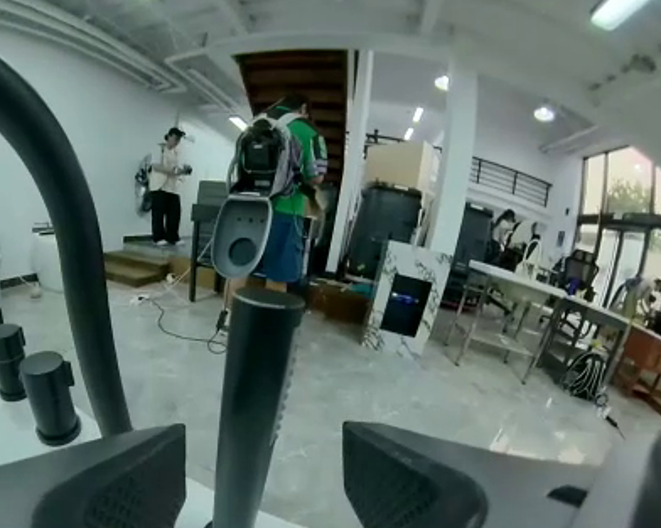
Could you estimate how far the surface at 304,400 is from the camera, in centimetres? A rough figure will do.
111 centimetres.
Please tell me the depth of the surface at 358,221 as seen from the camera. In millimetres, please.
2643 millimetres.
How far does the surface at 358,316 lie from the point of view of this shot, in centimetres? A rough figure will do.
233 centimetres.
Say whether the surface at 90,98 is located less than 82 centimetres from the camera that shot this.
No.
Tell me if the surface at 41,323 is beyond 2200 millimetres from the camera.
No.
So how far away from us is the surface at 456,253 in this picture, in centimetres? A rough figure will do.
249 centimetres.
